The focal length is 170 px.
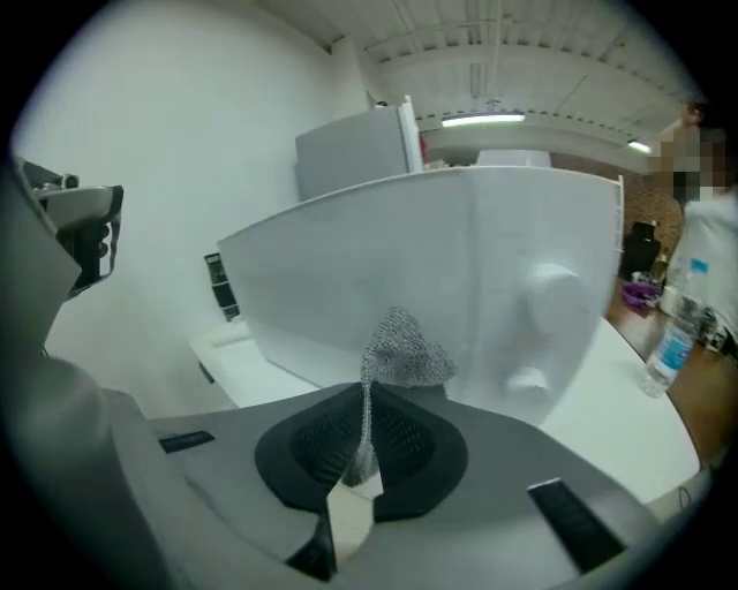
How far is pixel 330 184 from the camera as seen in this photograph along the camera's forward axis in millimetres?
784

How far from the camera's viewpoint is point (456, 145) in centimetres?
285.5

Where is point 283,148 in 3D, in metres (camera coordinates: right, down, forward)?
(-0.486, -0.846, 0.793)

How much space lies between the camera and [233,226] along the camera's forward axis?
646 mm

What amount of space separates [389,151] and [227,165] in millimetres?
737

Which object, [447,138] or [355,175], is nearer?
[355,175]

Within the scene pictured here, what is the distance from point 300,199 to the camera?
0.966 meters

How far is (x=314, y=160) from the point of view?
751 millimetres

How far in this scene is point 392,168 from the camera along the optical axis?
0.680m

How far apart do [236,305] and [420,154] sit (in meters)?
0.947

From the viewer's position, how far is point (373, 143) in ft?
2.148

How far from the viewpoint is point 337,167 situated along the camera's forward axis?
74.1 cm

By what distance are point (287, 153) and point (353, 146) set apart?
455 millimetres

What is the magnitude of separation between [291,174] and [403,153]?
658 mm

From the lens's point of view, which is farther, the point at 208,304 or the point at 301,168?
the point at 301,168

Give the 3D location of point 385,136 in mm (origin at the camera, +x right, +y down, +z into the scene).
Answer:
(88, -698, 627)

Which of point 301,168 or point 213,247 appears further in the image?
point 301,168

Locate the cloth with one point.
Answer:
(399,352)
